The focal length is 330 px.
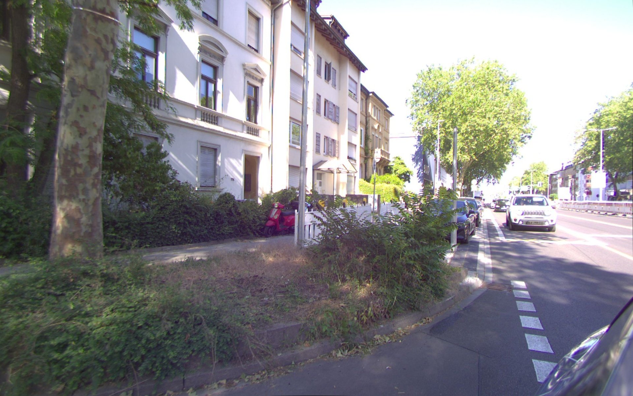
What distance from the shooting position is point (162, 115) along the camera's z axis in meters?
12.7

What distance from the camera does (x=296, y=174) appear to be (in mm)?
20673

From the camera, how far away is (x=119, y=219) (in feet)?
24.7

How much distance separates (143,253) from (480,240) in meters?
10.6

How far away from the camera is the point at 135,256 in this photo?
24.1 feet

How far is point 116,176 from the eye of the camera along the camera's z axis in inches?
362

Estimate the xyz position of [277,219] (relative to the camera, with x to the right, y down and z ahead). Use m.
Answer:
(-1.18, 0.84, 11.12)

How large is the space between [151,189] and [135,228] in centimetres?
184

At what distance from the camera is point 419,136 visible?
2382 inches

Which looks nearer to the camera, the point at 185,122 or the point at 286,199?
the point at 286,199

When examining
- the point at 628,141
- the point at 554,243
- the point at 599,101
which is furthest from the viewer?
the point at 599,101

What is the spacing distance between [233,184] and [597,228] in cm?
1728

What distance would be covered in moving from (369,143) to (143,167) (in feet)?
94.4

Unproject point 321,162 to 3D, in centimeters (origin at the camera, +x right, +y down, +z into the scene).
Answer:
(72, -231, 2444)

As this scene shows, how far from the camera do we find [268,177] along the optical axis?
19.3 m

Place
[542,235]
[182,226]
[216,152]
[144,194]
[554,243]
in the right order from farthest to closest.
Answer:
1. [216,152]
2. [542,235]
3. [554,243]
4. [144,194]
5. [182,226]

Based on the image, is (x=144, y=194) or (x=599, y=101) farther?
(x=599, y=101)

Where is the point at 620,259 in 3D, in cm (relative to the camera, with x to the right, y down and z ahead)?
(748, 152, 793)

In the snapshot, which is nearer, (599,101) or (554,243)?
(554,243)

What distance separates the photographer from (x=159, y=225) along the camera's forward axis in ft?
26.7

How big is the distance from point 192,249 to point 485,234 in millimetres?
11203

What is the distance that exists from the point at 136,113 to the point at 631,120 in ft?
196

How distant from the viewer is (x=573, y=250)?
9.28 metres
